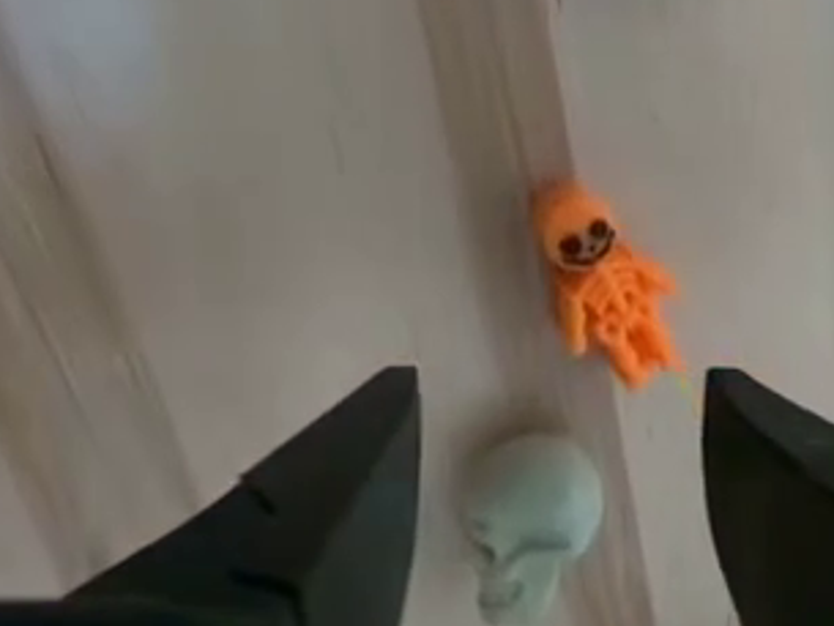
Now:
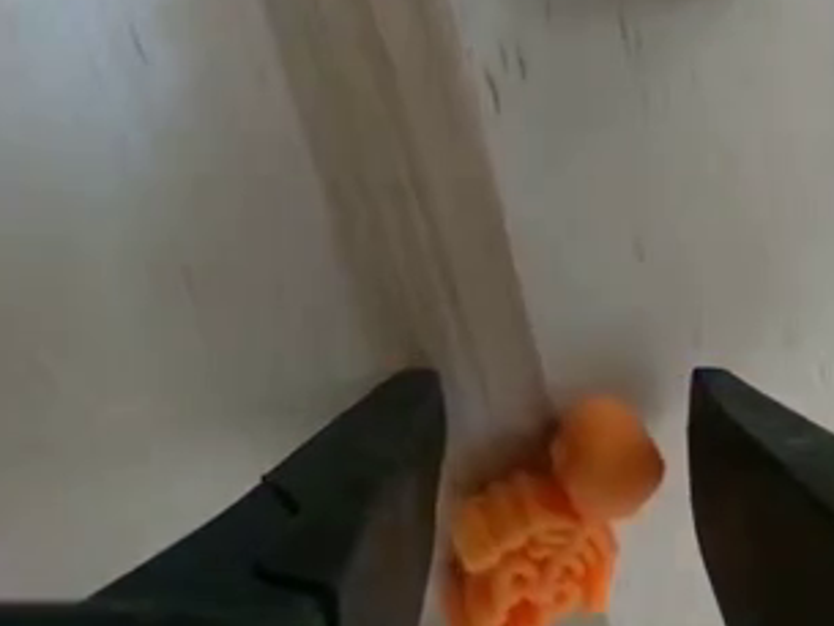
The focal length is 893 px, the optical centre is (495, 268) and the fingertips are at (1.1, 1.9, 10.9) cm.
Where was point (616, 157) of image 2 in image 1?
[642, 50]
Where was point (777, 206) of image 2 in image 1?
[758, 103]
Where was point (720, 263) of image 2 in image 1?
[717, 147]
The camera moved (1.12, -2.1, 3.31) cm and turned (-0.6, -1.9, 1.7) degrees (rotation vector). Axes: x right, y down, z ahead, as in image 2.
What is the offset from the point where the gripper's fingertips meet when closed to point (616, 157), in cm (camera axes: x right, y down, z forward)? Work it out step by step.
Same point in image 1: (642, 50)
Lens distortion: small
Corrected for the turn = (642, 50) rotated by (0.6, 1.9, -1.7) degrees = (666, 34)
Parallax in y = 34 - 157 = -123 px
Pixels from centre = 34 - 268 = -234 px
Depth = (focal length * move down - pixels from centre * move ahead) / parallax = (893 * (-2.1) - (-234) * 3.31) / (-123) = (-1875.3 - (-774.54)) / (-123) = -1100.76 / (-123) = 8.9 cm
Right of the camera = (x - centre x) * depth / focal length = (616 - 495) * 8.9 / 893 = 1.2 cm
Down from the camera = (y - centre y) * depth / focal length = (157 - 268) * 8.9 / 893 = -1.1 cm
From the fingertips = (right, down, depth) - fingertips = (1.2, -1.1, 8.9) - (1.1, 1.9, 10.9) = (0.1, -3.0, -2.0) cm
Between the fingers? no
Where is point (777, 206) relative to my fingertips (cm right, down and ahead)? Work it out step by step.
Same point in image 1: (758, 103)
Lens distortion: small
Corrected for the turn = (758, 103) rotated by (0.6, 1.9, -1.7) degrees = (786, 83)
Parallax in y = 83 - 206 = -123 px
Pixels from centre = 83 - 268 = -185 px
Depth = (focal length * move down - pixels from centre * move ahead) / parallax = (893 * (-2.1) - (-185) * 3.31) / (-123) = (-1875.3 - (-612.35)) / (-123) = -1262.95 / (-123) = 10.3 cm
Right of the camera = (x - centre x) * depth / focal length = (777 - 495) * 10.3 / 893 = 3.3 cm
Down from the camera = (y - centre y) * depth / focal length = (206 - 268) * 10.3 / 893 = -0.7 cm
From the fingertips = (right, down, depth) - fingertips = (3.3, -0.7, 10.3) - (1.1, 1.9, 10.9) = (2.2, -2.6, -0.6) cm
Between the fingers? no
